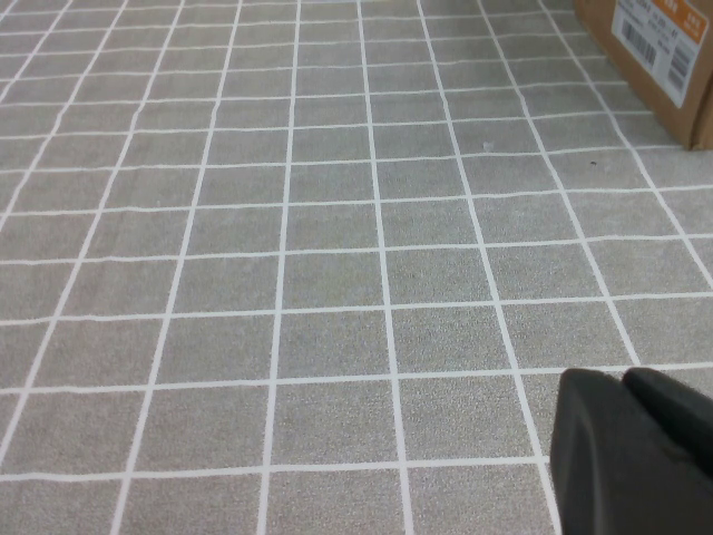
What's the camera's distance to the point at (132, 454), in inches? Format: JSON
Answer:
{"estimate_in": 9.7}
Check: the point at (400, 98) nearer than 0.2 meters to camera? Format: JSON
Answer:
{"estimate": false}
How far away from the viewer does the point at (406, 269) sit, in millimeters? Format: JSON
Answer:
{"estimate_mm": 314}
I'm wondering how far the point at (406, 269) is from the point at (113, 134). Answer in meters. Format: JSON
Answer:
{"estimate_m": 0.212}
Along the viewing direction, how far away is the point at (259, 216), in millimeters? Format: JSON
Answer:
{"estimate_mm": 348}
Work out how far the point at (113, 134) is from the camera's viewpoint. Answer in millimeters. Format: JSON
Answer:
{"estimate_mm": 411}
